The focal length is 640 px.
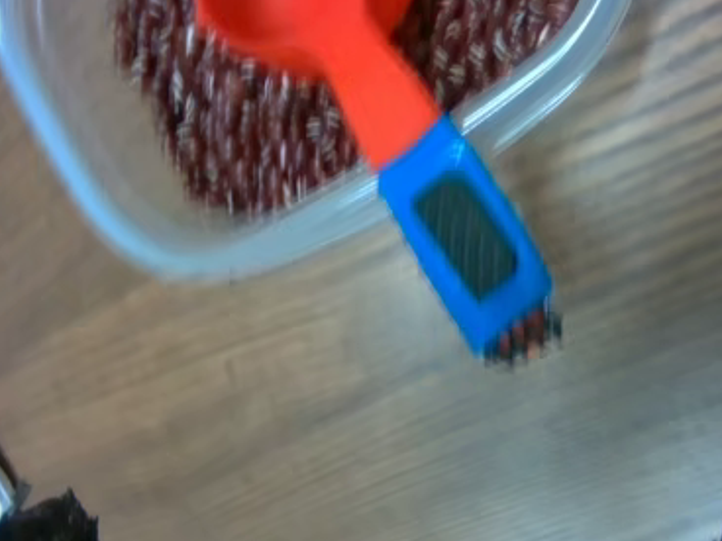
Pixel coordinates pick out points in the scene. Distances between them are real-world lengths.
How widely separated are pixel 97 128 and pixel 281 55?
5.9 cm

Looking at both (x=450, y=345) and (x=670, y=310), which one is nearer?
(x=670, y=310)

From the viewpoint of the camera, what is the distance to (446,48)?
0.602 feet

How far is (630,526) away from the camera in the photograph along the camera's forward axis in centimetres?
21.9

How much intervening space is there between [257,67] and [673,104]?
0.129 meters

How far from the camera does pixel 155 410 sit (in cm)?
28.3

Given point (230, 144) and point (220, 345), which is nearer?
point (230, 144)

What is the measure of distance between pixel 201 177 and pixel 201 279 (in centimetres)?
6.6

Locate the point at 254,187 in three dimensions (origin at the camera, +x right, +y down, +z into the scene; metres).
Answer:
(-0.033, -0.026, 0.205)

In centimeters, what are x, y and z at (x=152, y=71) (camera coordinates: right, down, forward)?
(-6.5, -6.2, 20.9)

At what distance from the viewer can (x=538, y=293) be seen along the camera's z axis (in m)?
0.124

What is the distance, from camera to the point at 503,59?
0.572ft

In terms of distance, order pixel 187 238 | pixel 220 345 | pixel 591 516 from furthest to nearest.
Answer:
pixel 220 345 > pixel 591 516 > pixel 187 238

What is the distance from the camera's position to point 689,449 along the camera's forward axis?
20.7cm

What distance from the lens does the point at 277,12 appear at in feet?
0.639

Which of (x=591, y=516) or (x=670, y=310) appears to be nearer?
(x=670, y=310)

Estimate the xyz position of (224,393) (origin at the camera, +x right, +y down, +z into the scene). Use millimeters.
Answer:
(-56, 51, 269)

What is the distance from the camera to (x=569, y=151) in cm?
20.4

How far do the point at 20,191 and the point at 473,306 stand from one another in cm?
23.3

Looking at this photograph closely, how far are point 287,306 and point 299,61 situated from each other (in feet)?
0.342

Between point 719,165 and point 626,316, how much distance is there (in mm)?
55

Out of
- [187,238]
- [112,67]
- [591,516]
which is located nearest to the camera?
[187,238]

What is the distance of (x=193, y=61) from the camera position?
0.679 feet
